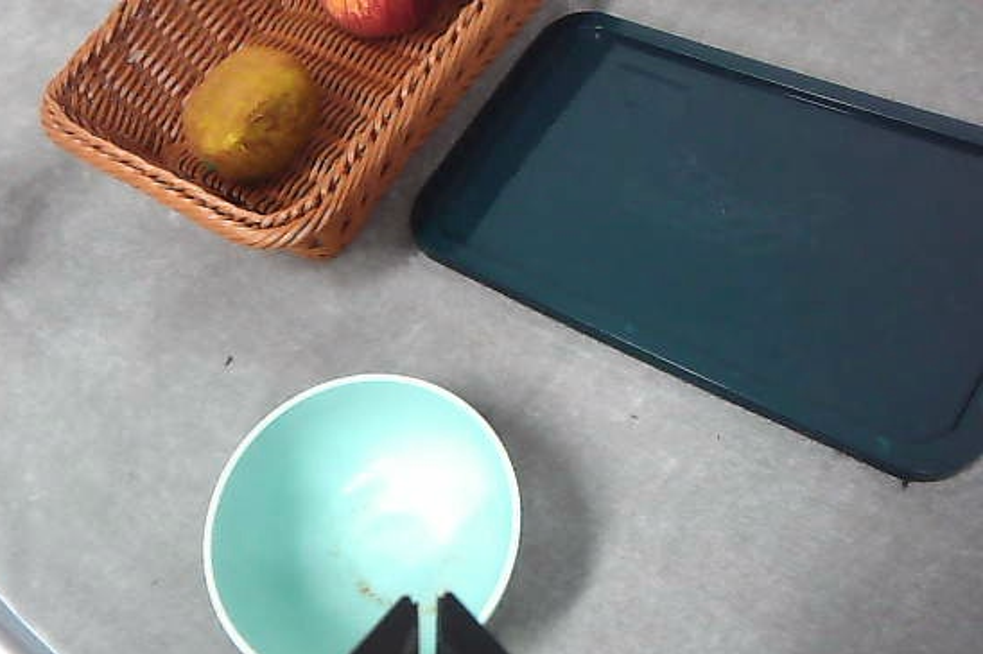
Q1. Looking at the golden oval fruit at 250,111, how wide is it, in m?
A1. 0.069 metres

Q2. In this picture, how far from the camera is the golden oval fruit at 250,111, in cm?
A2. 39.2 centimetres

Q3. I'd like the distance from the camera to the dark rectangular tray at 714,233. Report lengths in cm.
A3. 36.4 centimetres

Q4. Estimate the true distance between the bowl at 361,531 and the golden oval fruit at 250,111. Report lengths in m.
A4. 0.210 metres

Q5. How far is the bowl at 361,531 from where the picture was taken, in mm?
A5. 352 millimetres

